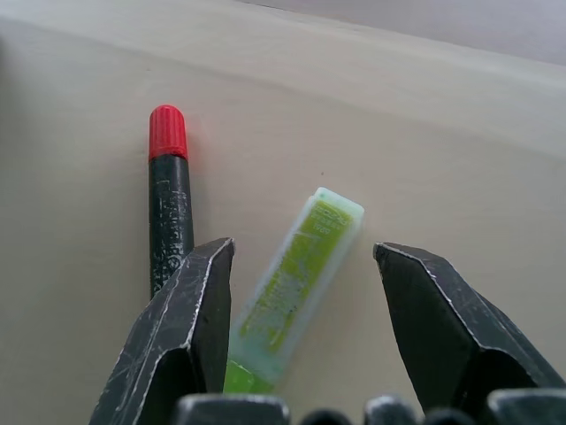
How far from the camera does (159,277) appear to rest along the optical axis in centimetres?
12.8

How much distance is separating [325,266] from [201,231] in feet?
0.182

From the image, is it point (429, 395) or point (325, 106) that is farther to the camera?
point (325, 106)

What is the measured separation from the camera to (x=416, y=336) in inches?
2.97

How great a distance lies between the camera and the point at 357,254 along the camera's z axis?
0.141m

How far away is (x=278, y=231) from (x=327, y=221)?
22mm

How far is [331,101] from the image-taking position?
0.178m

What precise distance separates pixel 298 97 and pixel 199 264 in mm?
129

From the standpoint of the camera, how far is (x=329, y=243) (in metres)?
0.133

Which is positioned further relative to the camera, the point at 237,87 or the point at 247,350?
the point at 237,87

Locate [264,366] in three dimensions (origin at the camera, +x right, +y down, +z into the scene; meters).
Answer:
(-0.005, 0.053, 0.119)

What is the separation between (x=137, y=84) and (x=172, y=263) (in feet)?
0.360

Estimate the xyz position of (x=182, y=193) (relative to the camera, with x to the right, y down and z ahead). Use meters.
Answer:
(-0.041, -0.008, 0.147)

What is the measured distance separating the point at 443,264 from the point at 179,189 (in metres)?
0.108

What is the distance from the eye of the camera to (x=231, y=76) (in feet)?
0.611

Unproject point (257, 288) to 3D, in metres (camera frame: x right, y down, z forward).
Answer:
(-0.008, 0.028, 0.130)

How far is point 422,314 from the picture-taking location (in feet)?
0.239

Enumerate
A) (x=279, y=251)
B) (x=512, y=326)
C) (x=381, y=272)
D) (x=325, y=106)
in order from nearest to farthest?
(x=512, y=326), (x=381, y=272), (x=279, y=251), (x=325, y=106)

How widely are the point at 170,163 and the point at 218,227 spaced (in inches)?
1.38

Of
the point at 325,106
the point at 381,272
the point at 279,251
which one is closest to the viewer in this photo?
the point at 381,272

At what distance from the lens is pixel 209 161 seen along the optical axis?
16.3 cm

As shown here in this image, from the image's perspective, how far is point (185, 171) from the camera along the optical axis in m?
0.154

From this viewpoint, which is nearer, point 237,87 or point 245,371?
point 245,371
